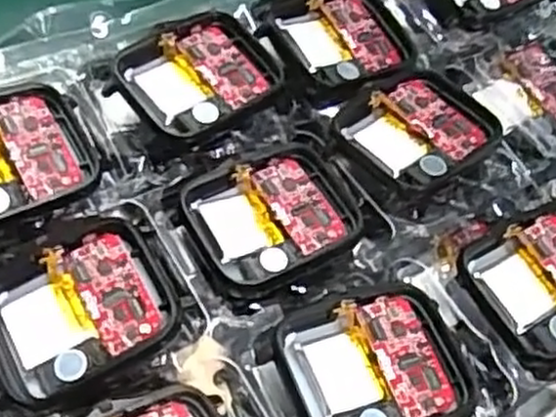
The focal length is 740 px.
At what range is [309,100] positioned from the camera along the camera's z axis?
22.1 centimetres

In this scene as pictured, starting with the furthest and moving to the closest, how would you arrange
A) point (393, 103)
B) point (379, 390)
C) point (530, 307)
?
point (393, 103), point (530, 307), point (379, 390)

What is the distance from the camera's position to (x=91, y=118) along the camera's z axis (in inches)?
8.42

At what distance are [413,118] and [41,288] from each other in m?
0.114

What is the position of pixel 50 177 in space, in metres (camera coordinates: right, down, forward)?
(-0.060, -0.008, 0.195)

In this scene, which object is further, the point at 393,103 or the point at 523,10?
the point at 523,10

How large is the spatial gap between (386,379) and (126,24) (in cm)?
13.1

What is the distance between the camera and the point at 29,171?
193 millimetres

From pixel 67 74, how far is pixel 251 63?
2.09 inches

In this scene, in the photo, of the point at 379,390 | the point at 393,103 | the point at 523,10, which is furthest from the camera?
the point at 523,10

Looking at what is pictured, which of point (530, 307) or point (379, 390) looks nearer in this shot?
point (379, 390)

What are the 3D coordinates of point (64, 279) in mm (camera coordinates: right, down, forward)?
(-52, 17, 180)

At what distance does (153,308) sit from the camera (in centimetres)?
17.6

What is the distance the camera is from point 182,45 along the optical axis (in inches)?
8.66

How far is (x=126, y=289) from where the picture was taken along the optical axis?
0.583ft

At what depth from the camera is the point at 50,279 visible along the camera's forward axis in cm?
18.1

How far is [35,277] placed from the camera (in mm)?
182

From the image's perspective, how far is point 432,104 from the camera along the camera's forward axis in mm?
221

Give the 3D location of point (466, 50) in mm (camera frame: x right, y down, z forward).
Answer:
(62, -52, 244)

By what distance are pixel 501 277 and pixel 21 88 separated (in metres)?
0.140

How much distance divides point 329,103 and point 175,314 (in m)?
0.084

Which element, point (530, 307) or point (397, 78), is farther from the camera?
point (397, 78)

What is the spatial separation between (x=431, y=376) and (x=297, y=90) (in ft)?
0.302
